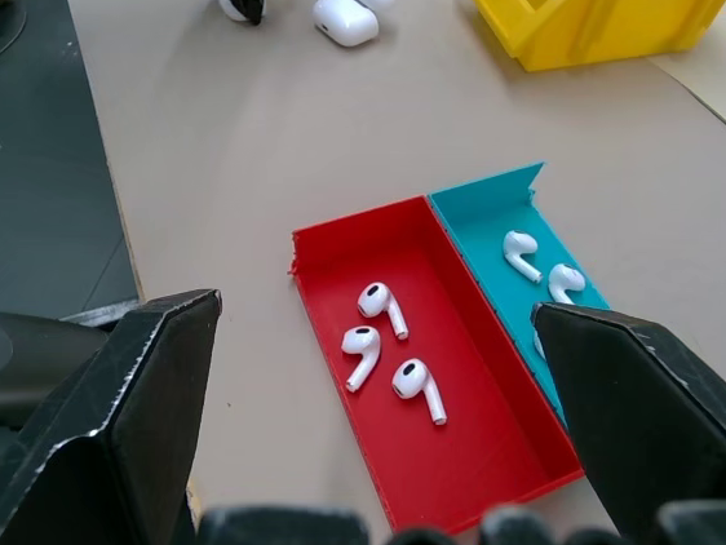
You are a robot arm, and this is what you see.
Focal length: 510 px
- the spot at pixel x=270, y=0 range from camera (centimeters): 41.8
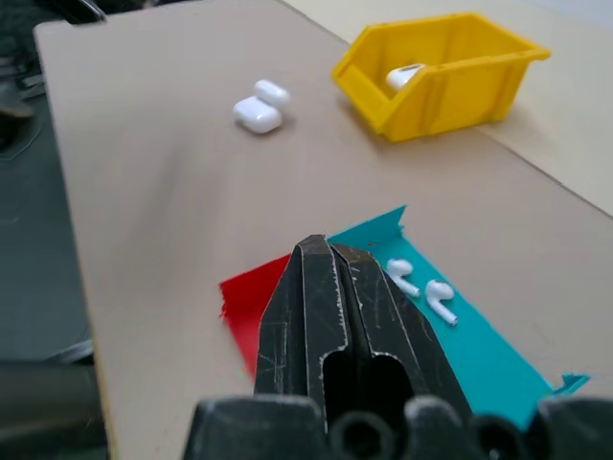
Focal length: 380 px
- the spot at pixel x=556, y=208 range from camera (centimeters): 30.9
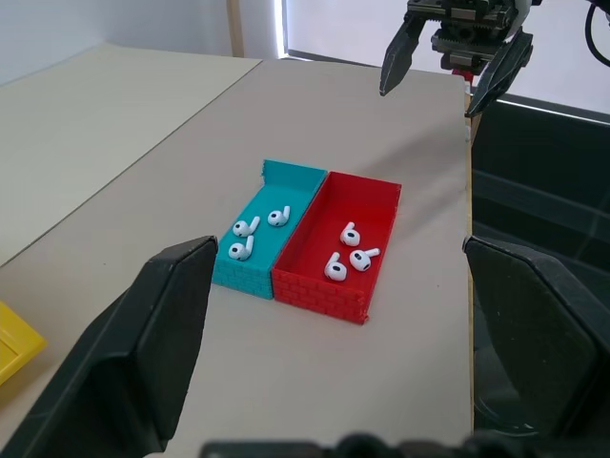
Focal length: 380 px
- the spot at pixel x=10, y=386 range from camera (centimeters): 23.3
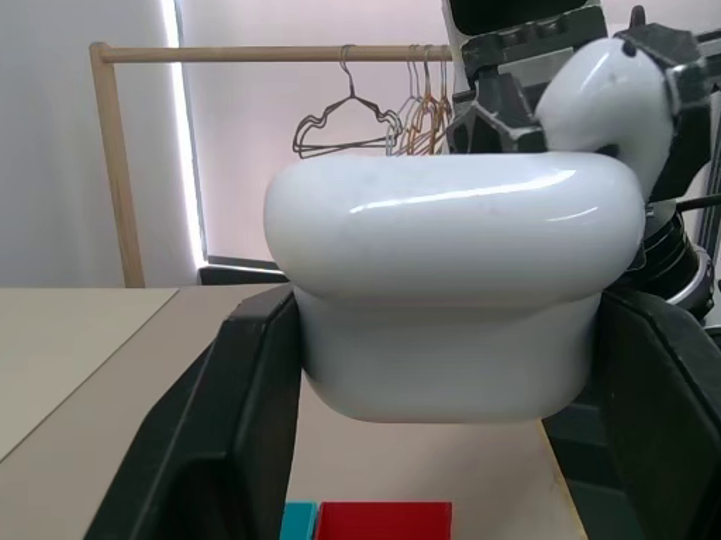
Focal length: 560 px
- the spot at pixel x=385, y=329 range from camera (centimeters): 8.8
